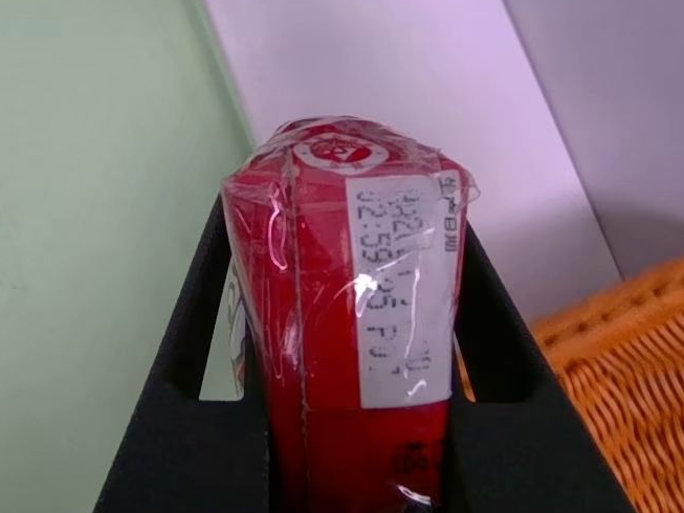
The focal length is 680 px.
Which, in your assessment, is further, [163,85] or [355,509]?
[163,85]

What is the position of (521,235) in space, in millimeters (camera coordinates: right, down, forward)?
(91, -12, 362)

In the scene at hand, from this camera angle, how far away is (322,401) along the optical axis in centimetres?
7.7

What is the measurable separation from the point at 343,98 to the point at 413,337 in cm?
27.4

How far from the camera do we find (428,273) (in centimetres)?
7.7

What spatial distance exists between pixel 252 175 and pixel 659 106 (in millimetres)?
289

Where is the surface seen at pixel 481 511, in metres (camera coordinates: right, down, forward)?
(0.013, 0.025, 0.070)

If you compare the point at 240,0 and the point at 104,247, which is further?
the point at 240,0

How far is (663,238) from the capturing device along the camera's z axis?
1.131ft

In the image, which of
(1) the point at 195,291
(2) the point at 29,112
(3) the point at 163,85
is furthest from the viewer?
(3) the point at 163,85

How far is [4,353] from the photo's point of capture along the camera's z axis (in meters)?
0.266

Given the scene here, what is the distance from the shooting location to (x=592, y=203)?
37.7cm

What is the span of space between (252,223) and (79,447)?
0.233m

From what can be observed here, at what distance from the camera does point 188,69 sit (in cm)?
30.8

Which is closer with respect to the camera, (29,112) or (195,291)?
(195,291)

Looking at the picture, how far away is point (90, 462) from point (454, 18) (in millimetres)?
284

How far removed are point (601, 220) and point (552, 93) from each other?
0.072 m

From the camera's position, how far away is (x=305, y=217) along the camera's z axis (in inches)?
2.91

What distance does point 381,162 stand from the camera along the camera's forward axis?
8.0 cm

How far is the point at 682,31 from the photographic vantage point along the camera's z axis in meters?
0.296

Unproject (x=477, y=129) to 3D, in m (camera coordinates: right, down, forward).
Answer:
(0.070, -0.067, 0.362)

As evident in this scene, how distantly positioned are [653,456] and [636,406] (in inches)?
0.99

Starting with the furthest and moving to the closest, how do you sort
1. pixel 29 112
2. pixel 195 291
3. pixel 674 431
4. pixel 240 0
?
pixel 674 431
pixel 240 0
pixel 29 112
pixel 195 291
